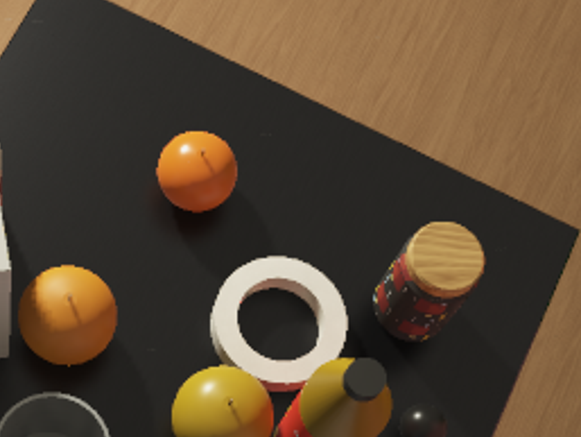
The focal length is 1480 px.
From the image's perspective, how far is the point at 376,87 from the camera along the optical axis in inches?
88.91

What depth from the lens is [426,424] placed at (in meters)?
1.236

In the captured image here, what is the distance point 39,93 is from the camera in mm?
1338

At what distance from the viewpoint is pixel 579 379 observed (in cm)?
212.6

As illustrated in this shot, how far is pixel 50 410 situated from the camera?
3.782 feet

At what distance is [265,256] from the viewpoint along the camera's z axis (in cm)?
131.4
